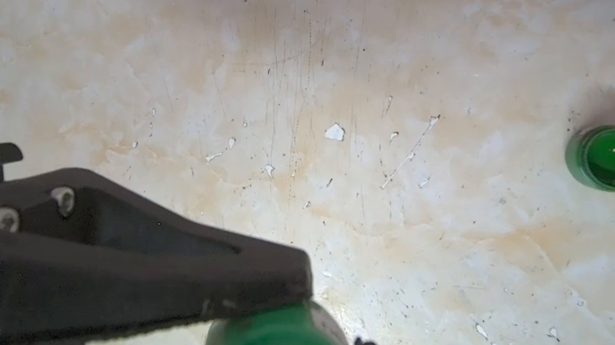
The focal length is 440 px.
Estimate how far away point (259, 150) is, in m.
0.331
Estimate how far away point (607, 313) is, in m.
0.253
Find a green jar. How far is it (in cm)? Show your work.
Location: (610, 158)
Edges: (610, 126), (610, 191)
Span in the image = 191 - 126 = 65 px
Real span ~ 3.2 cm
Distance from the camera = focal length * real span / span in the image = 440 * 3.2 / 65 = 21.7 cm
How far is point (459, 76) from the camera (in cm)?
28.4
